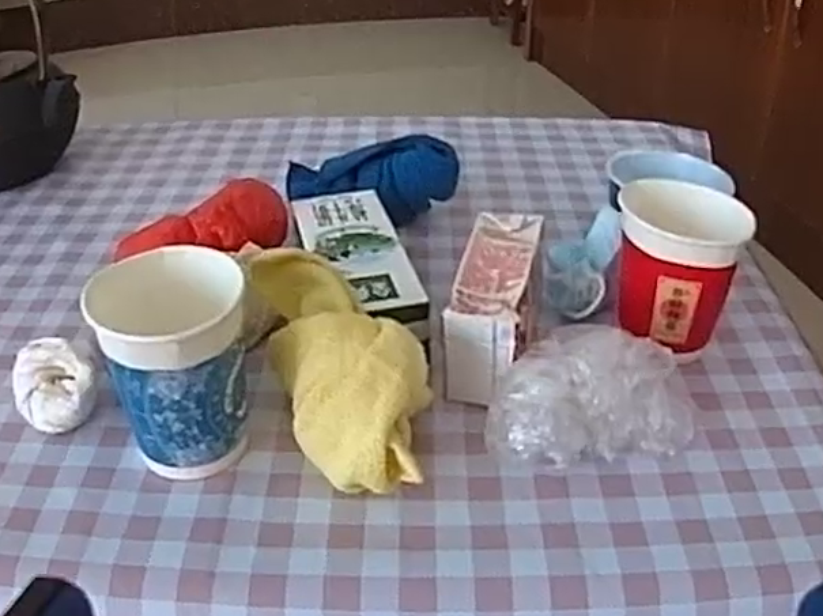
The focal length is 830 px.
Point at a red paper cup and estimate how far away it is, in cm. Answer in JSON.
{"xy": [682, 265], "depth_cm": 39.1}
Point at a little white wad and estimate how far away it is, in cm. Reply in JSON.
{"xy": [56, 385], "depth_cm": 37.5}
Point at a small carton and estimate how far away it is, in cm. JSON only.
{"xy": [498, 306], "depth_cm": 38.7}
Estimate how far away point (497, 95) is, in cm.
214.5
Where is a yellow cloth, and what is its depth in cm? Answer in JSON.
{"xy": [355, 385], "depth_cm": 33.5}
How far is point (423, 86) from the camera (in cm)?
220.2
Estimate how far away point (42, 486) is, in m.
0.35
